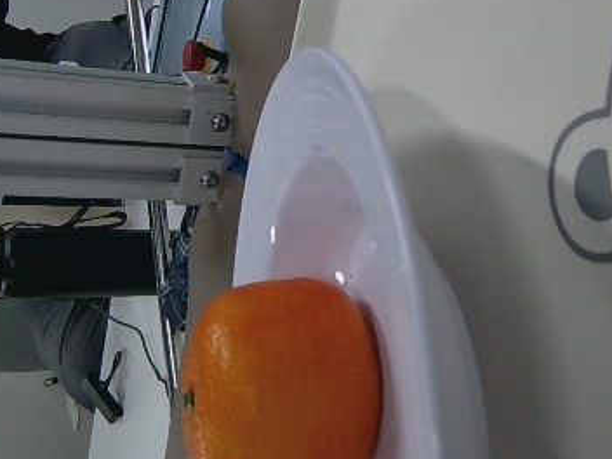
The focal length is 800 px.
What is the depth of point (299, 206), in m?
0.27
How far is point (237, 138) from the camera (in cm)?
41.9
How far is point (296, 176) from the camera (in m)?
0.27
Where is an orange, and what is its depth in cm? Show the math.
Position in the image: (282, 362)
Opposite edges: (182, 399), (382, 390)
Size in the image = sqrt((382 - 182)^2 + (399 - 390)^2) = 200 px
Real size: about 5.1 cm
Depth = focal length * real size / size in the image = 800 * 5.1 / 200 = 20.4 cm
